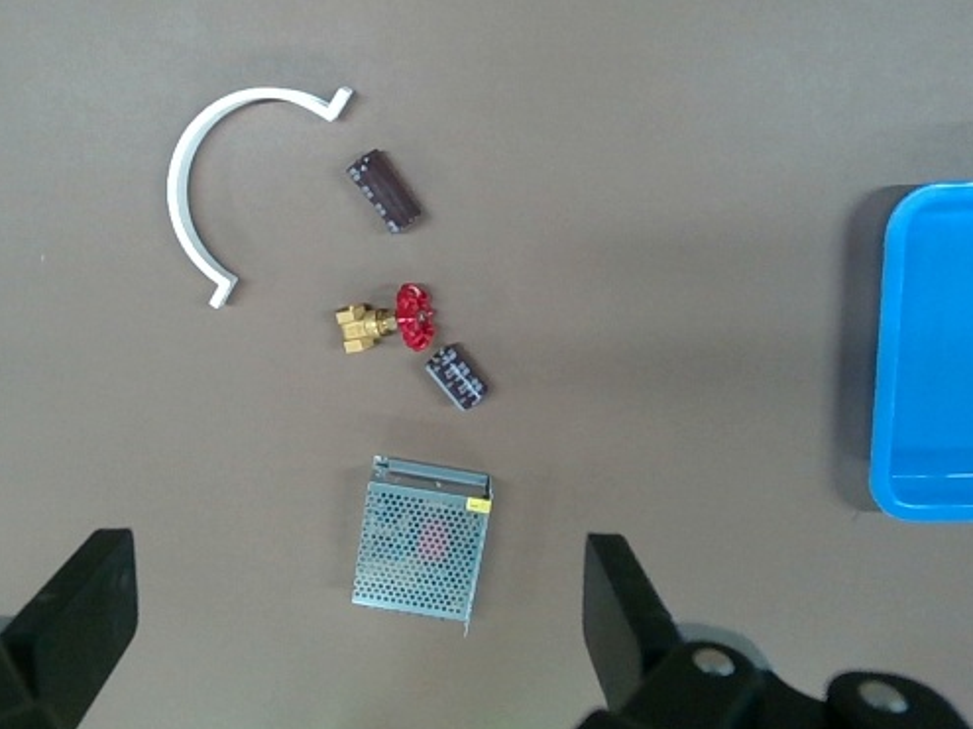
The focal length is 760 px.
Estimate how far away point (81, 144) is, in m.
0.609
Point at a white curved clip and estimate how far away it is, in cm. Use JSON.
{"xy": [329, 111], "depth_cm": 57.1}
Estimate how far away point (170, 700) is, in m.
0.694
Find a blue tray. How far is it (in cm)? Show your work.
Position in the image: (954, 338)
Endpoints: (950, 185), (950, 519)
Size in pixels = 519 - 185 = 334 px
Actual size ~ 26.0 cm
Distance from the camera = focal length * actual size / size in pixels = 760 * 26.0 / 334 = 59.2 cm
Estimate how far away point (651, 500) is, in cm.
63.4
